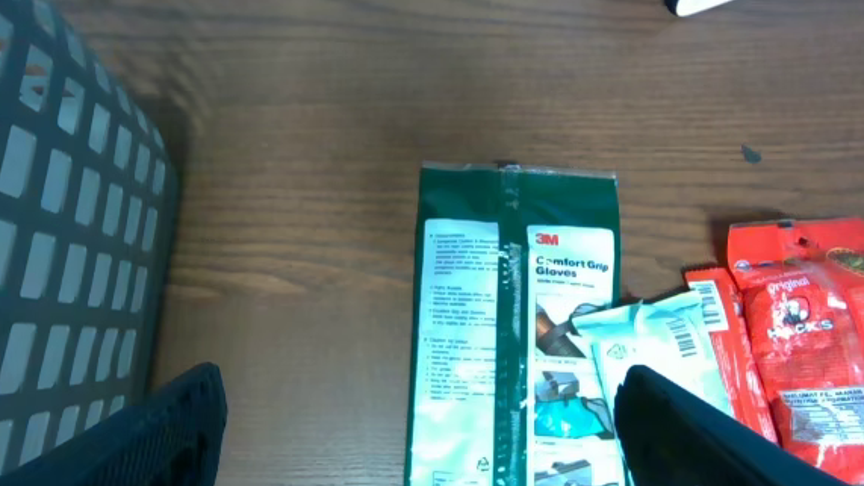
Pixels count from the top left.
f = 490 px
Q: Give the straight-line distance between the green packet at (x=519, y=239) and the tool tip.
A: approx. 25 centimeters
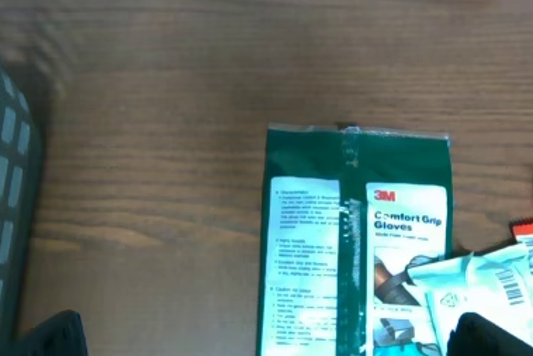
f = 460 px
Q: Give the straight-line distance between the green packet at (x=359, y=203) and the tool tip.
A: approx. 25 centimeters
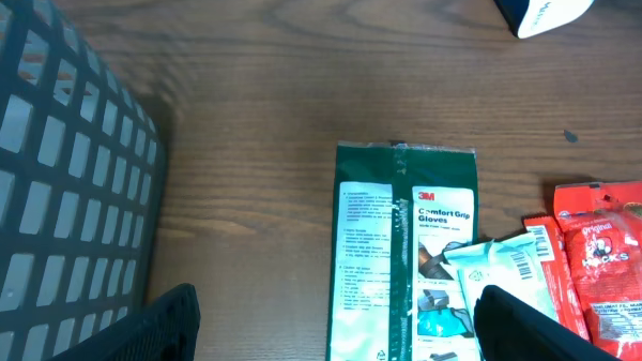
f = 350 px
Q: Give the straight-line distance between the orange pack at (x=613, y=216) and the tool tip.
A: approx. 33 centimeters
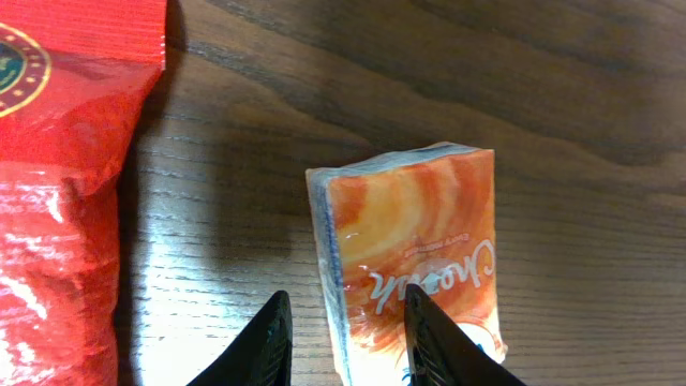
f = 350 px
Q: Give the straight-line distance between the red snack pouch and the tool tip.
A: approx. 9 centimeters
